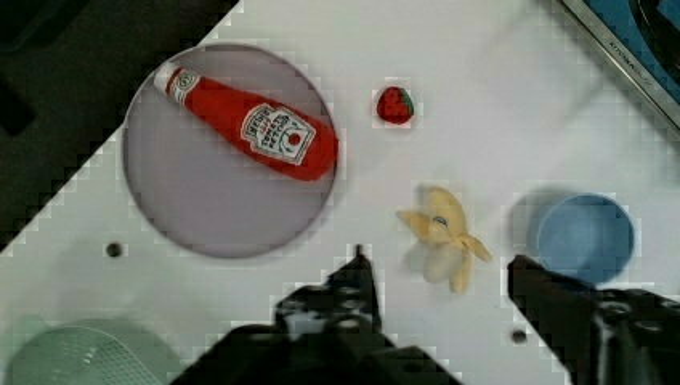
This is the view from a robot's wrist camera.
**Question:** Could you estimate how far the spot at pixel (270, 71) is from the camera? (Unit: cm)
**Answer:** Around 57.3 cm

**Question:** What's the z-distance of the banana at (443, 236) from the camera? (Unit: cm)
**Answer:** Around 57.8 cm

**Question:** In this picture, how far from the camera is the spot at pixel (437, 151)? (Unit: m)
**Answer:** Around 0.581 m

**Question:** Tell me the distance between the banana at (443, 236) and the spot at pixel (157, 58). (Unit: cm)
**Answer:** Around 101.3 cm

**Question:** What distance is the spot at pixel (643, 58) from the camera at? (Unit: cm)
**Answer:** Around 55.2 cm

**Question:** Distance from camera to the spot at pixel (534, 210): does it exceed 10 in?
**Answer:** Yes

